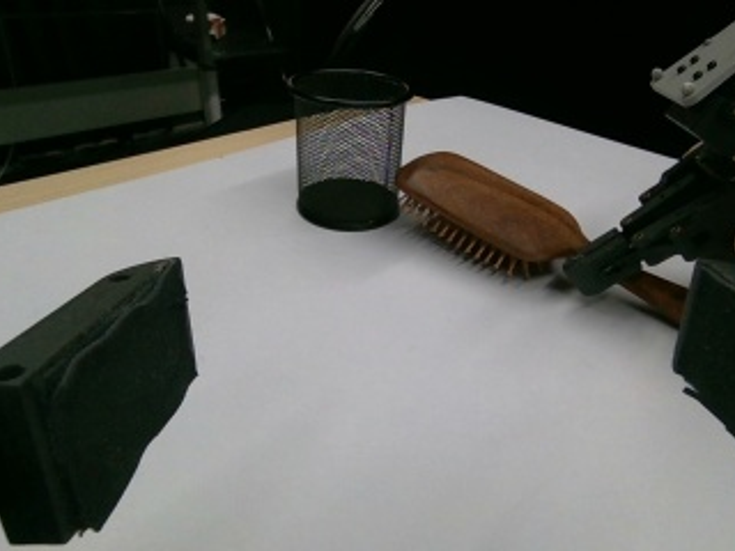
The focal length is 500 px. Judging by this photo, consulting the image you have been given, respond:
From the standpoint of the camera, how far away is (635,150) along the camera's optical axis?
0.57 meters

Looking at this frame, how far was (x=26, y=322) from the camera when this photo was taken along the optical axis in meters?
0.28

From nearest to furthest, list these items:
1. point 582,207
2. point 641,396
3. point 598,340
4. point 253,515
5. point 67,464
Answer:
point 67,464 → point 253,515 → point 641,396 → point 598,340 → point 582,207

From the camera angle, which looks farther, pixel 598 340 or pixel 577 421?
pixel 598 340

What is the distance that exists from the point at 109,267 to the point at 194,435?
0.15 metres

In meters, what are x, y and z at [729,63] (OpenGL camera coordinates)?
(0.170, 0.100, -0.220)

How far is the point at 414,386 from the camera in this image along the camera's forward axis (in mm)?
257

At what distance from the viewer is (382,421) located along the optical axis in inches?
9.37

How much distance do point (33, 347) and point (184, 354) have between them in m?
0.03

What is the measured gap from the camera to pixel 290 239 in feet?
1.21

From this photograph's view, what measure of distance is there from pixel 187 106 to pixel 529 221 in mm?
1743

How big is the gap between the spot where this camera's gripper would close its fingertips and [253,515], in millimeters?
141

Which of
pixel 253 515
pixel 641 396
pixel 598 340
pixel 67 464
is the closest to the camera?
pixel 67 464

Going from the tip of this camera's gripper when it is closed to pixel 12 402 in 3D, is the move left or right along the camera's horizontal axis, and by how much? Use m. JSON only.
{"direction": "left", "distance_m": 0.056}

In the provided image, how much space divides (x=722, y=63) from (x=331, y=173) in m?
0.24

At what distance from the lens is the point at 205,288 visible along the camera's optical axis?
317mm

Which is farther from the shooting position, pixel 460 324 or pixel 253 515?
pixel 460 324

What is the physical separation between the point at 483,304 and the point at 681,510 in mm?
152

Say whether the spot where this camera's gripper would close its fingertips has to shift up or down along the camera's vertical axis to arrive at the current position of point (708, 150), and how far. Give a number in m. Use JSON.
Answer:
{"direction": "up", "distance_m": 0.073}

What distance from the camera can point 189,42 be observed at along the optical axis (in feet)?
6.17

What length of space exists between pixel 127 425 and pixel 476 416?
0.20 m

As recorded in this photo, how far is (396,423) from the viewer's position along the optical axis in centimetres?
23.7

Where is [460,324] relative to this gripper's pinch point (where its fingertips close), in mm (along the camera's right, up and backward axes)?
(39, -28, -188)

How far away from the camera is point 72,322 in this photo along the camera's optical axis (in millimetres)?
69

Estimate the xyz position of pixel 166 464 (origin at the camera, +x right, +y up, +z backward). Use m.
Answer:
(-0.084, -0.080, -0.215)

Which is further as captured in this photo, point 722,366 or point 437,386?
point 437,386

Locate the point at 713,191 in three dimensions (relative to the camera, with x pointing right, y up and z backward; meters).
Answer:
(0.187, 0.045, -0.256)
